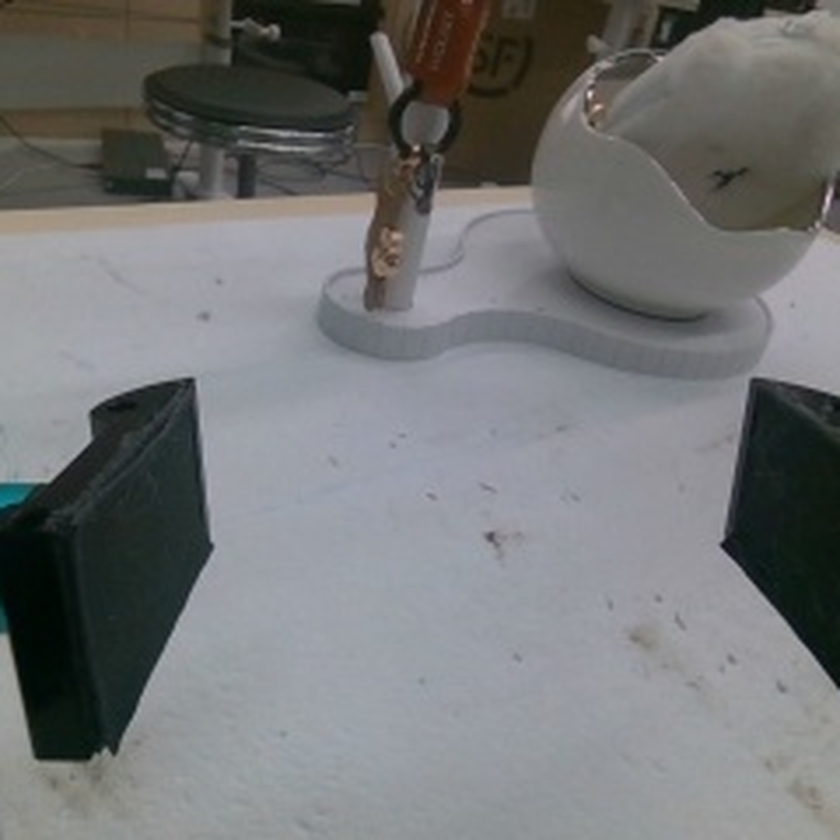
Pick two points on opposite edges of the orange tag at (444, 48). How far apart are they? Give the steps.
True size ≈ 2.3 cm
Edges: (411, 39), (472, 56)
Size in pixels = √((472 − 411)² + (56 − 39)²) = 63 px
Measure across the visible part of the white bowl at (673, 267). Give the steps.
True size ≈ 12.3 cm
Edges: (552, 123), (773, 283)
Size in pixels = √((773 − 552)² + (283 − 123)²) = 273 px
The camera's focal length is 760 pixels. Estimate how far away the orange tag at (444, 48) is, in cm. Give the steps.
Depth = focal length × true size / size in pixels = 760 × 2.3 / 63 = 27.7 cm
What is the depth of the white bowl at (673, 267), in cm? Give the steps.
Depth = focal length × true size / size in pixels = 760 × 12.3 / 273 = 34.2 cm
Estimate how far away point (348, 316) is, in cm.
31.2
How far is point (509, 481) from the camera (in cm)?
26.2
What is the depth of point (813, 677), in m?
0.213
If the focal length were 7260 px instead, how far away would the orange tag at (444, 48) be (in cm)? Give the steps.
Depth = focal length × true size / size in pixels = 7260 × 2.3 / 63 = 265.0 cm
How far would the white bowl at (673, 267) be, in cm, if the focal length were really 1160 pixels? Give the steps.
Depth = focal length × true size / size in pixels = 1160 × 12.3 / 273 = 52.3 cm
